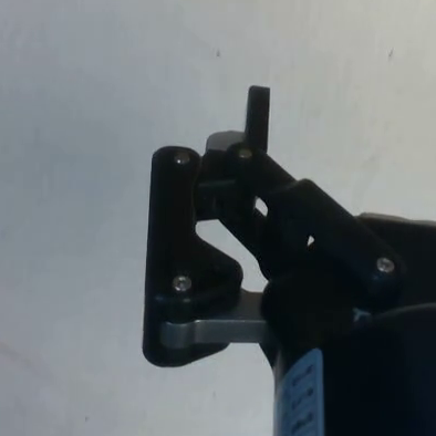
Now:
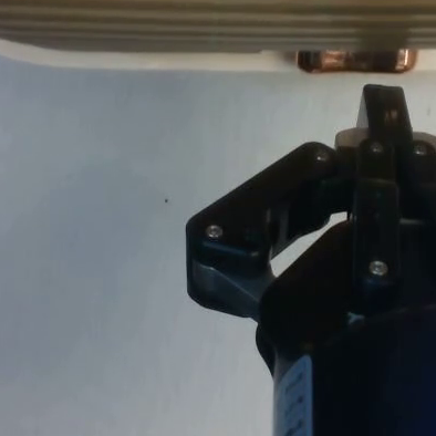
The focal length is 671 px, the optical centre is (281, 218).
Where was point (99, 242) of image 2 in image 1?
[151, 94]
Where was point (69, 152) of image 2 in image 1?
[127, 0]
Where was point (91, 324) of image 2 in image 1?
[139, 174]
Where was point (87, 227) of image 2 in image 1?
[141, 78]
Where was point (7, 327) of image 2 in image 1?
[61, 172]
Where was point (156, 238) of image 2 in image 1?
[205, 92]
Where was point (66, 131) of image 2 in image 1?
out of view
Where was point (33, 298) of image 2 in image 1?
[87, 145]
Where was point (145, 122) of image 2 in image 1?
out of view
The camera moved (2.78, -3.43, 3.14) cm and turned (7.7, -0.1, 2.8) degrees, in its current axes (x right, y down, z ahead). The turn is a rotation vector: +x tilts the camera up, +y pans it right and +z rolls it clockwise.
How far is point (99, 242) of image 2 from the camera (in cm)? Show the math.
Same point in image 1: (151, 94)
Lens distortion: small
Without the rotation = (151, 94) rotated by (-7.7, 0.1, -2.8) degrees = (151, 192)
Shift in x = 151 - 99 = 52 px
Pixels from centre = 151 - 281 = -130 px
Depth = (focal length · move right - pixels from centre · move ahead) / shift = (671 · 2.78 - (-130) · 3.14) / 52 = (1865.38 - (-408.2)) / 52 = 2273.58 / 52 = 43.7 cm
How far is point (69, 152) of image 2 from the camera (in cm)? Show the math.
Same point in image 1: (127, 0)
Lens distortion: small
Without the rotation = (127, 0) rotated by (-7.7, 0.1, -2.8) degrees = (125, 103)
Shift in x = 125 - 69 = 56 px
Pixels from centre = 125 - 281 = -156 px
Depth = (focal length · move right - pixels from centre · move ahead) / shift = (671 · 2.78 - (-156) · 3.14) / 56 = (1865.38 - (-489.84)) / 56 = 2355.22 / 56 = 42.1 cm
